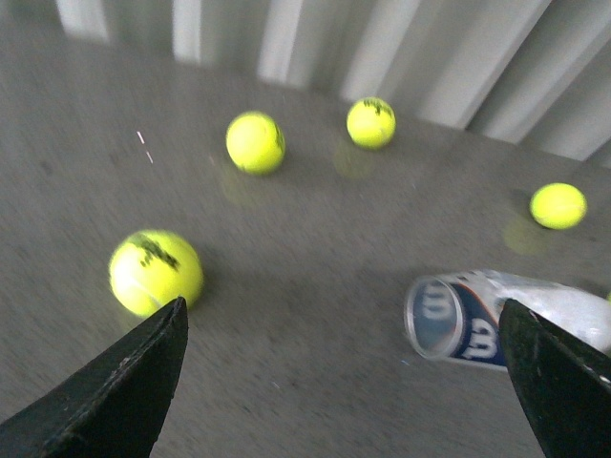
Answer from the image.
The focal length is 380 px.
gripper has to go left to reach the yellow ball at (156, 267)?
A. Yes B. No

A

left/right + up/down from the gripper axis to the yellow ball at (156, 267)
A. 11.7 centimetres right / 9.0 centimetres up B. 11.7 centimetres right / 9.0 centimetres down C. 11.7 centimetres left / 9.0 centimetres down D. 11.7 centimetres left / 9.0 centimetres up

C

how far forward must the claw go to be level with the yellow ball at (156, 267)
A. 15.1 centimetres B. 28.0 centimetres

A

